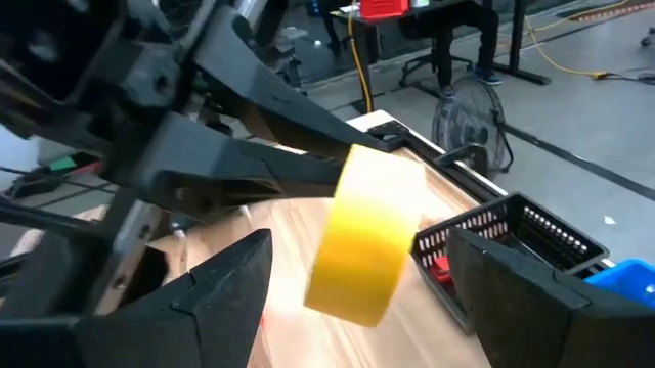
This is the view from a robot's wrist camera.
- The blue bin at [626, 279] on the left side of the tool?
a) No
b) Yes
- a)
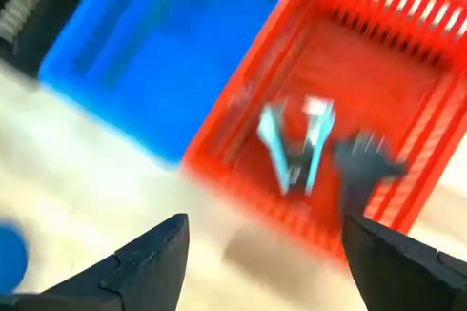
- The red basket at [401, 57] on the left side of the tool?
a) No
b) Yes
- a)
